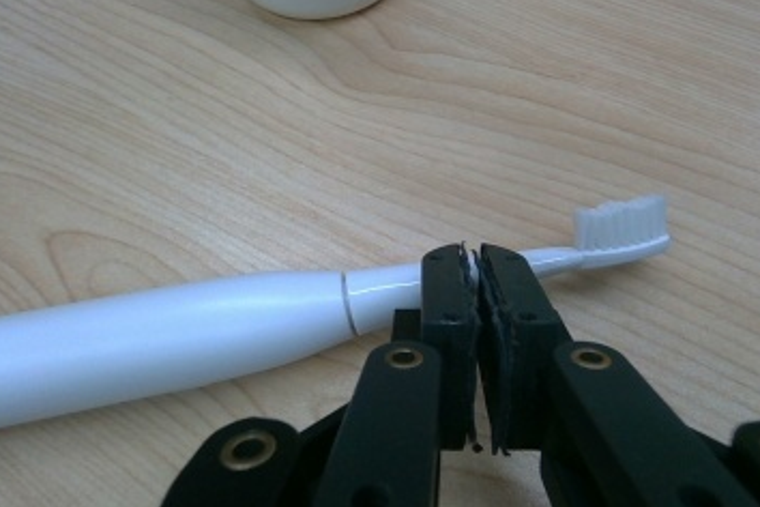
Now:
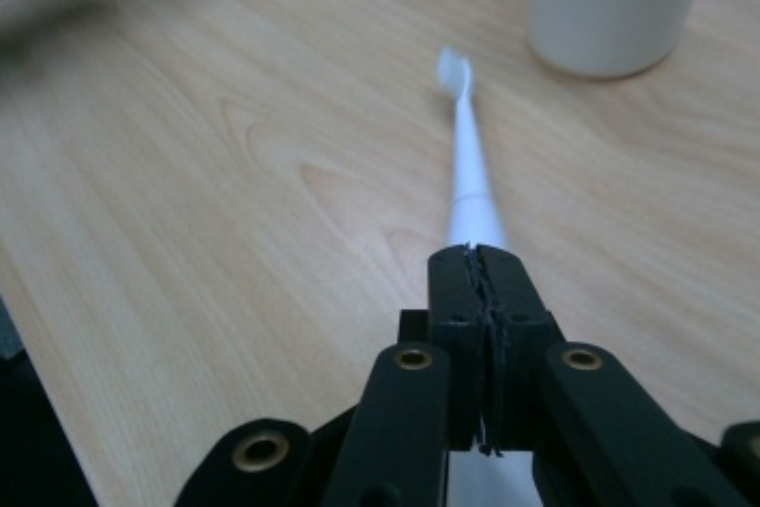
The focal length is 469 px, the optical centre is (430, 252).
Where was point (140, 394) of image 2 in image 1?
out of view
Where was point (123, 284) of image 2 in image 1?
out of view
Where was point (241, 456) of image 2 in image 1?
on the gripper
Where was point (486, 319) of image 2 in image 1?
on the gripper
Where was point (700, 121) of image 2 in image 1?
[430, 55]
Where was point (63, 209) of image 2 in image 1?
out of view
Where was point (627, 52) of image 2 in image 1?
out of view
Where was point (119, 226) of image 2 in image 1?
out of view
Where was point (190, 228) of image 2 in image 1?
out of view
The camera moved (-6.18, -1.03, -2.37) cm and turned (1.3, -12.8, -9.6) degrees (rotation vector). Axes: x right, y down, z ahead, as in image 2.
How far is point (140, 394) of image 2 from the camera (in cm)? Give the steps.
In image 1: out of view, so can't triangulate
Depth by eye ~ 16.3 cm
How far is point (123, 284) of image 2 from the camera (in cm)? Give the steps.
In image 1: out of view, so can't triangulate
Depth by eye ~ 18.9 cm
